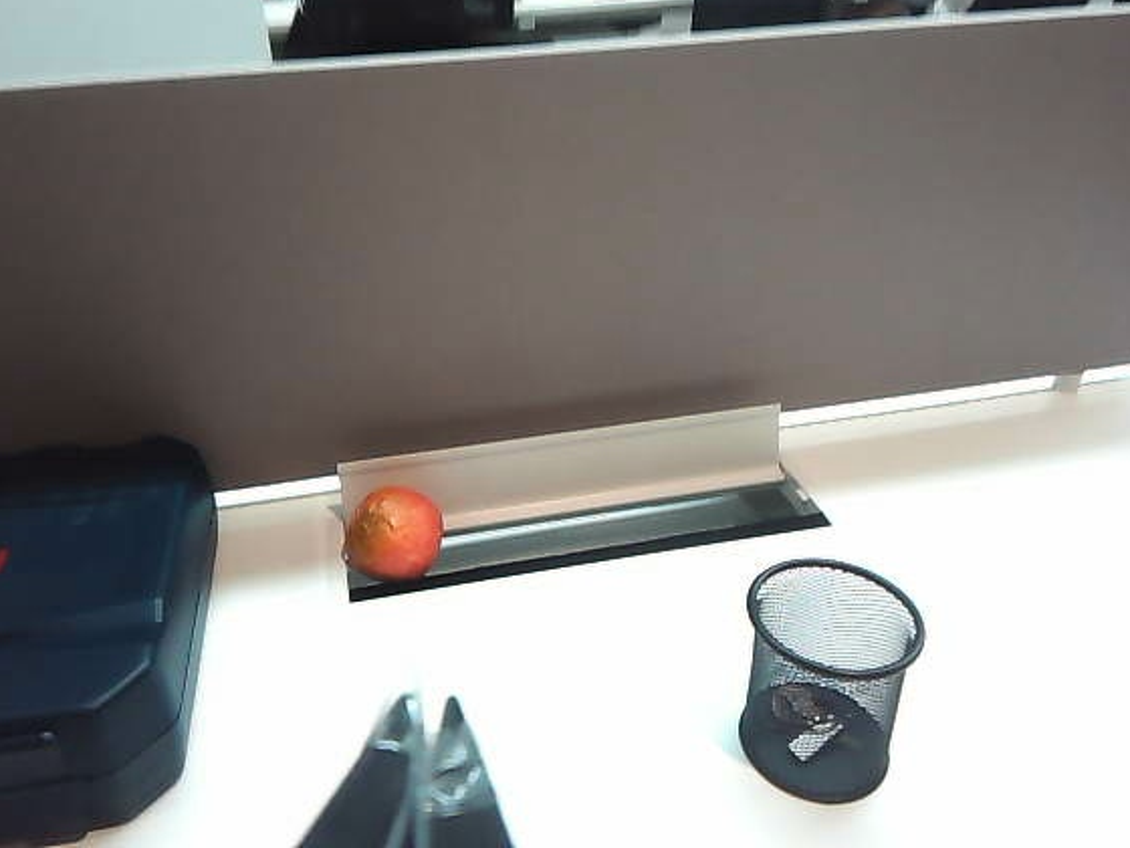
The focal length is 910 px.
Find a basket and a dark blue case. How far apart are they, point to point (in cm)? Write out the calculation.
Basket: pixel (832, 677), depth ≈ 46.0 cm
Dark blue case: pixel (23, 637), depth ≈ 50.8 cm
Gap in the image plane ≈ 43.0 cm
Depth gap = 50.8 - 46.0 = 4.8 cm
Total distance = sqrt(gap in the image plane^2 + depth gap^2) = sqrt(43.0^2 + 4.8^2) = 43.3 cm
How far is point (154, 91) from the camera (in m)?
0.58
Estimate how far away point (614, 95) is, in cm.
64.4
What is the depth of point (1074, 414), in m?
0.84
